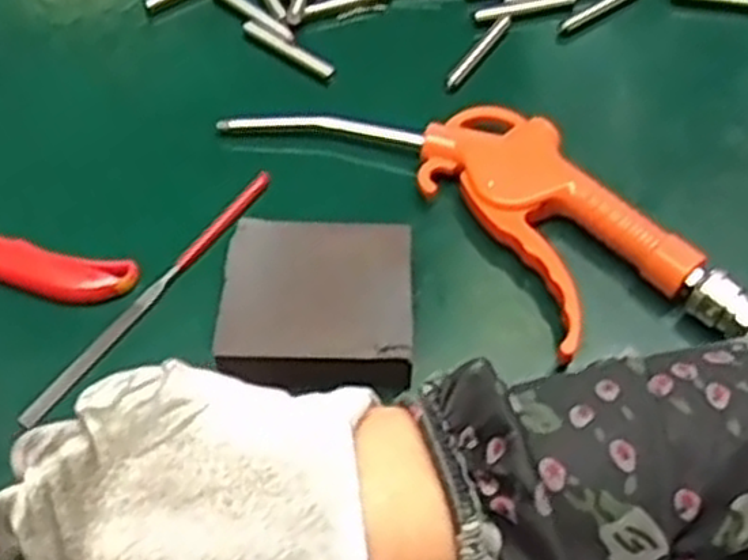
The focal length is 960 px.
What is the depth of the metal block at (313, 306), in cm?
40.4
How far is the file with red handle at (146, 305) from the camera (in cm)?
42.4
